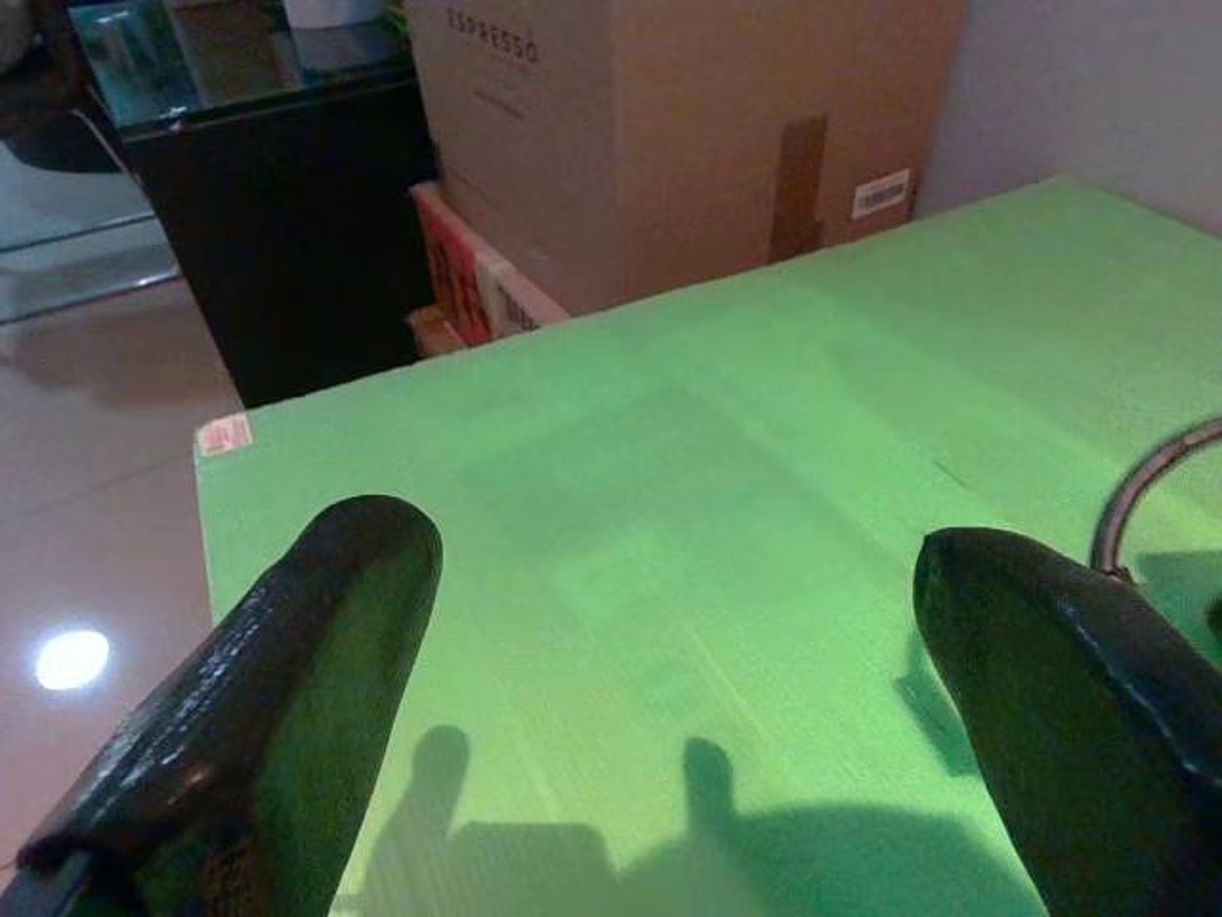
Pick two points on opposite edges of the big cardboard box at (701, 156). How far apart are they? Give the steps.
Real span ≈ 42.5 cm
Endpoints: (440, 156), (925, 156)
Apparent span = 925 - 440 = 485 px
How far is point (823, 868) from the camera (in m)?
0.207
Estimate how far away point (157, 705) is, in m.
0.061
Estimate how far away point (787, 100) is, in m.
0.514
